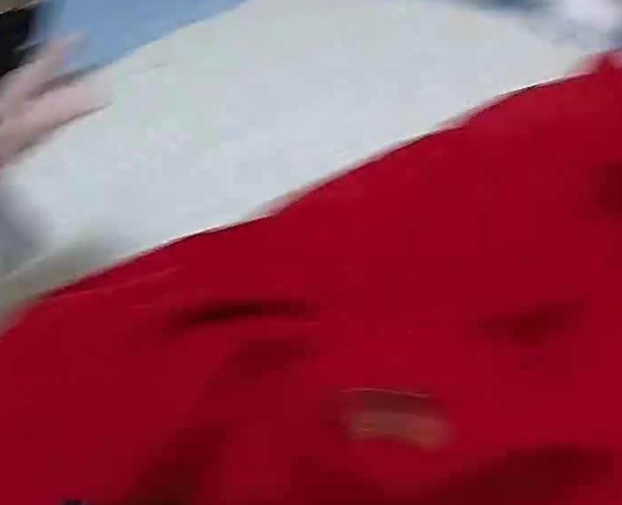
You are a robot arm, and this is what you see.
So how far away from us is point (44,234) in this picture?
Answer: 12.9 inches.
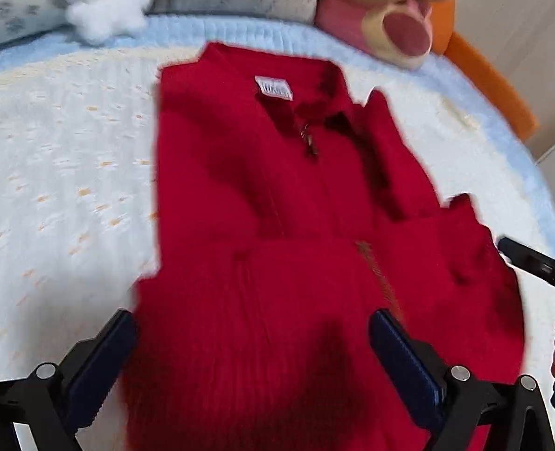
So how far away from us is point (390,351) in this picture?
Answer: 3.7 inches.
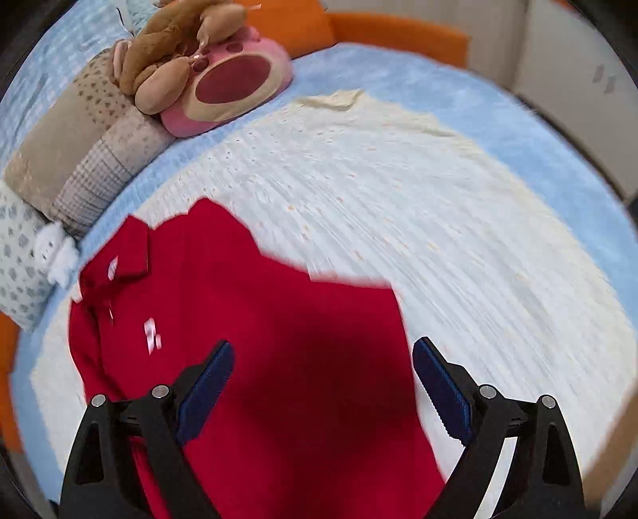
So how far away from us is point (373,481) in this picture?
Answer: 5.3 inches.
